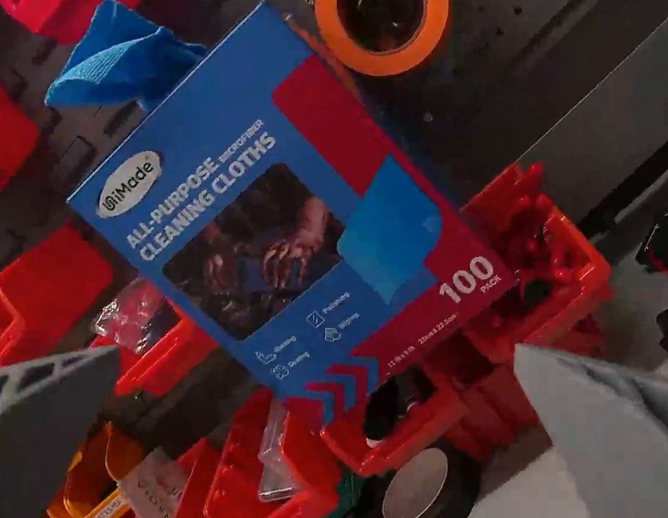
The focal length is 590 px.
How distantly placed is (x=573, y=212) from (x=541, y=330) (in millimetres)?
172

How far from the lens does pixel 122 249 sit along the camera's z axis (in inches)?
14.67

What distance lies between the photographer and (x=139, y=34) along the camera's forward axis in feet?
1.258

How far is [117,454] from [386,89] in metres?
0.494

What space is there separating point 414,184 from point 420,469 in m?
0.309

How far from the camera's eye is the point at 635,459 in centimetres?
7.8

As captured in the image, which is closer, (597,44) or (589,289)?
(589,289)

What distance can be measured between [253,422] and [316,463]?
0.457ft

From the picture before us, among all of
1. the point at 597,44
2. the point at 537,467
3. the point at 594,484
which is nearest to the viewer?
the point at 594,484

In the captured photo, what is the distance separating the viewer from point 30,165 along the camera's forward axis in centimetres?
58.9

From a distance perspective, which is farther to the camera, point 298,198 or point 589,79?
point 589,79

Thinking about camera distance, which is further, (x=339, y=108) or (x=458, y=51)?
(x=458, y=51)

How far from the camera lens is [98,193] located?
358mm

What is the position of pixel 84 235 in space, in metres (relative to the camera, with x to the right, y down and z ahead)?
(-0.266, -0.022, 0.608)

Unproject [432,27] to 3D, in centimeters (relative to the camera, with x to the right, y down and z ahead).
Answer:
(8.1, -18.5, 45.2)

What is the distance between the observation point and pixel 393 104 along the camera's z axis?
53.3 cm

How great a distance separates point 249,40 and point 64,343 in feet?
1.553

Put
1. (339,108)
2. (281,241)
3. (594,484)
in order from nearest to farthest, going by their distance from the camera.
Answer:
(594,484)
(339,108)
(281,241)

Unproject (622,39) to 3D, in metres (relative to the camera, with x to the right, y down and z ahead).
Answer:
(0.268, -0.198, 0.507)

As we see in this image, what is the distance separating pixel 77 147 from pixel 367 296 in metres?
0.372

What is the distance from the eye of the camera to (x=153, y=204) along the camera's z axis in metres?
0.359

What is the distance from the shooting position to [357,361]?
399mm

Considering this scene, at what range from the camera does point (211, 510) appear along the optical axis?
1.658ft
